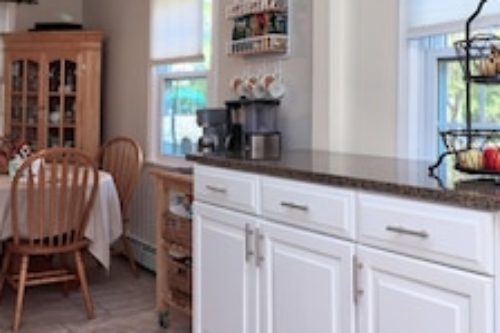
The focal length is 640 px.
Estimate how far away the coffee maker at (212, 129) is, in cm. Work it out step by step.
Edges: (212, 107), (212, 153)
Physical span ≈ 24.3 cm
Span in the image = 153 - 107 = 46 px
Depth = focal length · physical span / span in the image = 640 · 24.3 / 46 = 338.1 cm
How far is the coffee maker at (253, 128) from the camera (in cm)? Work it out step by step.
Edges: (254, 98), (254, 159)
Physical span ≈ 32.5 cm
Span in the image = 159 - 98 = 61 px
Depth = focal length · physical span / span in the image = 640 · 32.5 / 61 = 341.0 cm
